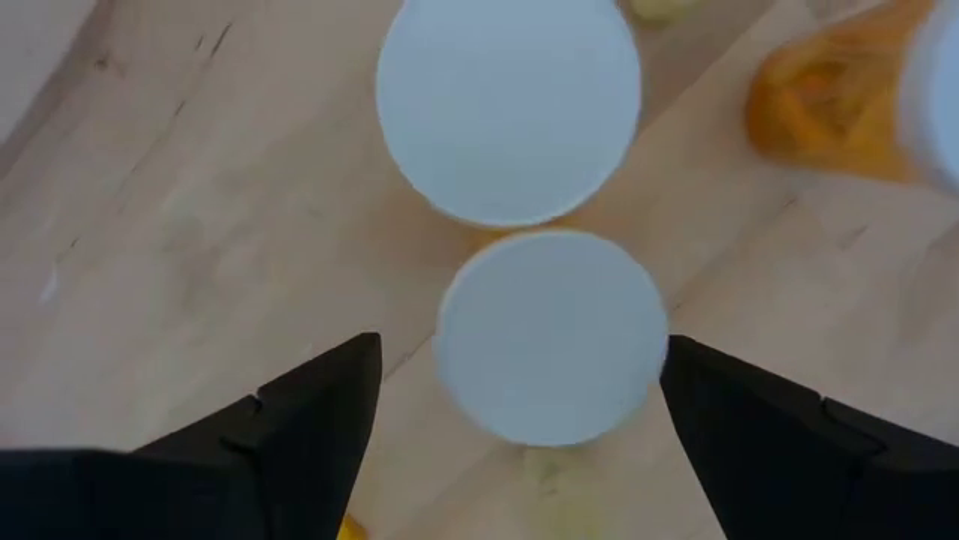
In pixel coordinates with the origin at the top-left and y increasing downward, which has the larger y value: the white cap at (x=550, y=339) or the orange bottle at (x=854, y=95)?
The white cap.

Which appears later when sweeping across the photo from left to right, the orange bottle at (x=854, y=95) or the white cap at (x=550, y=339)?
The orange bottle.

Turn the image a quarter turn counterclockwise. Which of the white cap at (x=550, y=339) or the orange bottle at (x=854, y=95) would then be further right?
The white cap.

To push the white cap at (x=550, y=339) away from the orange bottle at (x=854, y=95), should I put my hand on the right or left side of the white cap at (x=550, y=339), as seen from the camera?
Right.

